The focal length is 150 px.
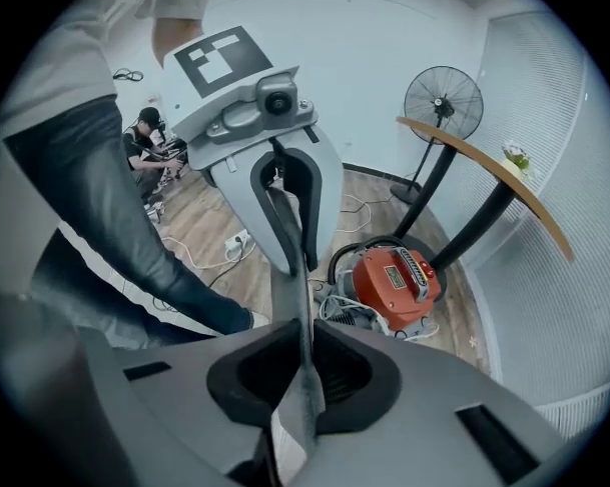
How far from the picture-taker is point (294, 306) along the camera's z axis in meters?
0.119

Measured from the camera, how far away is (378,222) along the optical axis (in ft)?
3.851

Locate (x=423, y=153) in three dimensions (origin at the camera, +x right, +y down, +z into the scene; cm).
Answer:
(141.5, -109.4, 138.1)

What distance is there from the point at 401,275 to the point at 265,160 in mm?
386

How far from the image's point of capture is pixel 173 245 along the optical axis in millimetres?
851

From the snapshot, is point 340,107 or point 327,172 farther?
point 340,107

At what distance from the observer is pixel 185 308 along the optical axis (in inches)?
13.94

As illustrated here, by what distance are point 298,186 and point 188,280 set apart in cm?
41.0

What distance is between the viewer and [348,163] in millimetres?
1786

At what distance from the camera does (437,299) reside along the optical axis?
0.732 m

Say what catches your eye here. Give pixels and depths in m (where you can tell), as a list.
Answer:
- pedestal fan (442, 105)
- wooden-topped table (487, 161)
- red vacuum cleaner (391, 282): 0.320 m
- strip (287, 288): 0.120 m

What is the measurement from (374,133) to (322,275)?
1724mm

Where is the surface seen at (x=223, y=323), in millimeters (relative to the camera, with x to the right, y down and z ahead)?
(-301, 295, 480)

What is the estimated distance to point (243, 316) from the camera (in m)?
0.552

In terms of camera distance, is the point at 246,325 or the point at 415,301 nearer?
the point at 415,301

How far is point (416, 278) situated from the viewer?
0.290 m

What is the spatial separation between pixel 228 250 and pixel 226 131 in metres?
0.873

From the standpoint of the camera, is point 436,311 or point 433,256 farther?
point 433,256
